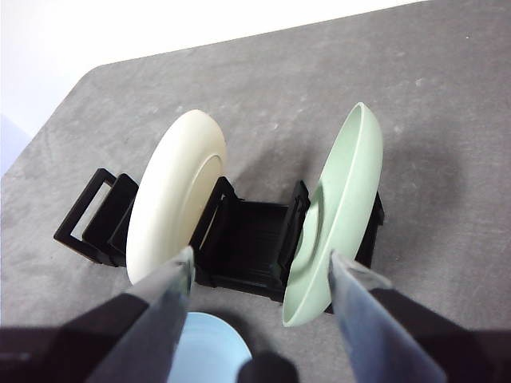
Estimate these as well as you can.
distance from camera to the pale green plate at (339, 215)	0.219 metres
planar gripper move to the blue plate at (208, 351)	left by 0.056 metres, down by 0.226 metres
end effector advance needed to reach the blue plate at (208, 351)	0.180 metres
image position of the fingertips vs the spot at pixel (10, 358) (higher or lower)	higher
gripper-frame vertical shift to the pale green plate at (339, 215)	down by 0.021 metres
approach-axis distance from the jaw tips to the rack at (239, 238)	0.283 metres
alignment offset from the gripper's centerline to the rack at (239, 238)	left by 0.028 metres, down by 0.148 metres
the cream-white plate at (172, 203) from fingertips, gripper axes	left by 0.076 metres, down by 0.050 metres, forward by 0.170 metres
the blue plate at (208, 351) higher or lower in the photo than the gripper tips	lower
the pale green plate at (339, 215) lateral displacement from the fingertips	right by 0.048 metres
